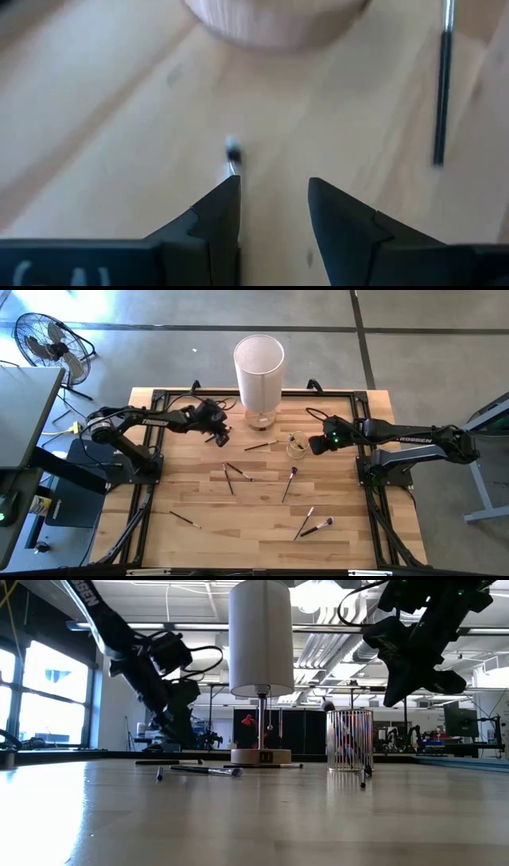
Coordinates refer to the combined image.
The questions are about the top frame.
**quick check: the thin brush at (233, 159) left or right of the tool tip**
left

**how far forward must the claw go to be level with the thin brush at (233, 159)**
It's 0.040 m.

